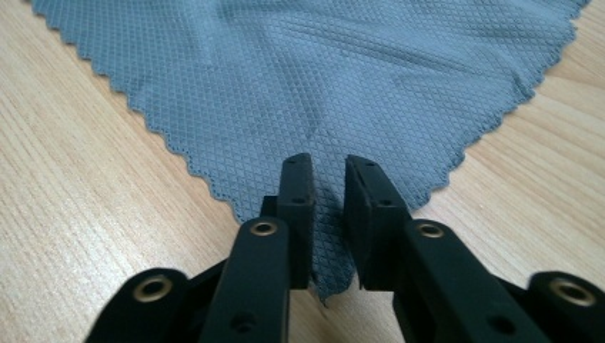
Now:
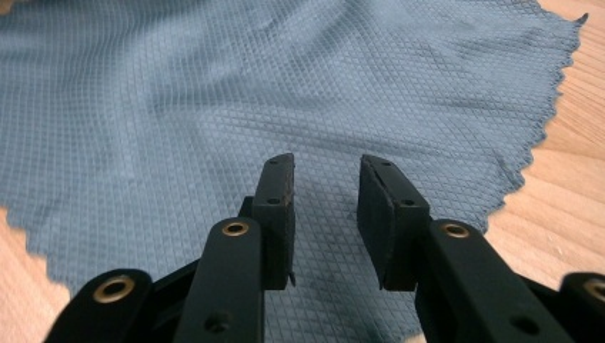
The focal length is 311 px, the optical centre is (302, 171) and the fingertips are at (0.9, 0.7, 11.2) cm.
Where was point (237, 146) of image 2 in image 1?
[298, 47]
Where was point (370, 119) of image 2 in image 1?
[410, 38]
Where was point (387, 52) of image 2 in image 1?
out of view
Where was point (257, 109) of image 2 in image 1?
[317, 18]
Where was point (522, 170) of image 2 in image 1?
[534, 88]
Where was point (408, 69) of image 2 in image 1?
[444, 1]
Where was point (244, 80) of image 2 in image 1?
out of view
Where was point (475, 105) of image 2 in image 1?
[500, 34]
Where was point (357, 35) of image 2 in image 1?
out of view
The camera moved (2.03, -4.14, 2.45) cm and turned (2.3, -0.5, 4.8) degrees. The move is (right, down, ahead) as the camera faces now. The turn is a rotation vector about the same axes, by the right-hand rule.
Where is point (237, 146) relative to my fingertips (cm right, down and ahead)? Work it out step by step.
Same point in image 1: (298, 47)
Lens distortion: small
With the camera's turn undone = (298, 47) rotated by (-2.3, 0.5, -4.8) degrees = (291, 62)
Parallax in y = 62 - 146 = -84 px
Pixels from centre = 62 - 171 = -109 px
Depth = (focal length · move down - pixels from centre · move ahead) / parallax = (311 · (-4.14) - (-109) · 2.45) / (-84) = (-1287.54 - (-267.05)) / (-84) = -1020.49 / (-84) = 12.1 cm
Right of the camera = (x - centre x) · depth / focal length = (237 - 302) · 12.1 / 311 = -2.5 cm
Down from the camera = (y - centre y) · depth / focal length = (146 - 171) · 12.1 / 311 = -1.0 cm
Offset = (right, down, depth) - fingertips = (-2.5, -1.0, 12.1) - (0.9, 0.7, 11.2) = (-3.4, -1.7, 0.9) cm
Between the fingers? maybe
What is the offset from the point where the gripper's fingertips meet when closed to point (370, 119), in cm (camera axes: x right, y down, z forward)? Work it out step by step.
Same point in image 1: (410, 38)
Lens distortion: small
With the camera's turn undone = (410, 38) rotated by (-2.3, 0.5, -4.8) degrees = (400, 44)
Parallax in y = 44 - 119 = -75 px
Pixels from centre = 44 - 171 = -127 px
Depth = (focal length · move down - pixels from centre · move ahead) / parallax = (311 · (-4.14) - (-127) · 2.45) / (-75) = (-1287.54 - (-311.15)) / (-75) = -976.39 / (-75) = 13.0 cm
Right of the camera = (x - centre x) · depth / focal length = (370 - 302) · 13.0 / 311 = 2.8 cm
Down from the camera = (y - centre y) · depth / focal length = (119 - 171) · 13.0 / 311 = -2.2 cm
Offset = (right, down, depth) - fingertips = (2.8, -2.2, 13.0) - (0.9, 0.7, 11.2) = (1.9, -2.9, 1.8) cm
Between the fingers? no
